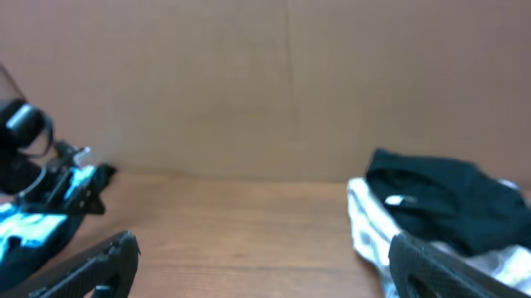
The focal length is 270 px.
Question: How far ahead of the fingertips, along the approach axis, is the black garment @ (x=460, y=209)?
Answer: 22.0 centimeters

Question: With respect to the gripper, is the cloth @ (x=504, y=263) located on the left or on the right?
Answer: Right

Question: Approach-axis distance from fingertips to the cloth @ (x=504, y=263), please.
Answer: 17.2 centimeters

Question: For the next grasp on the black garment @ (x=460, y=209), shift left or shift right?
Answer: Right

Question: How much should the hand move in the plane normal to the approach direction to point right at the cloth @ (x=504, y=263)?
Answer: 29.8 centimeters right; 19.7 centimeters down

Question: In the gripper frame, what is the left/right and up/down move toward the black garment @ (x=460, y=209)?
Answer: 26.2 centimeters right; 15.2 centimeters down

